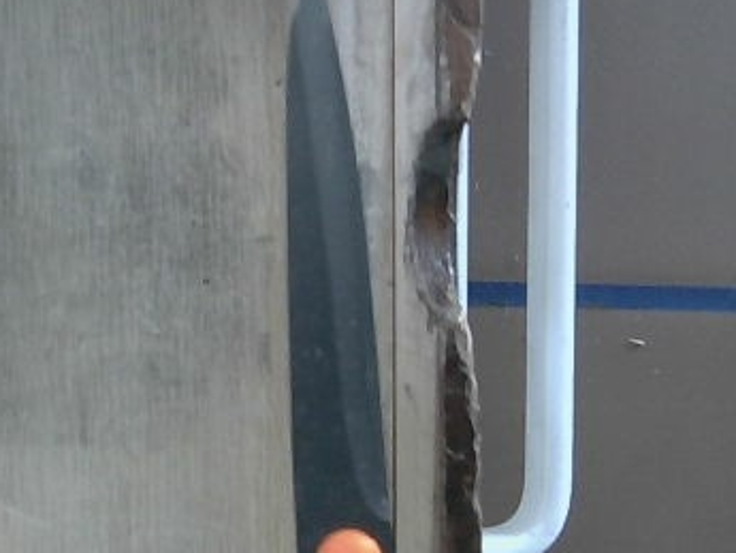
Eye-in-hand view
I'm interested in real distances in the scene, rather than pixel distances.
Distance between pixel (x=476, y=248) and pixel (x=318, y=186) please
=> 10.4 inches
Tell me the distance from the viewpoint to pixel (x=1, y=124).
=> 9.9 inches
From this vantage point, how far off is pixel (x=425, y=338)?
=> 8.6 inches
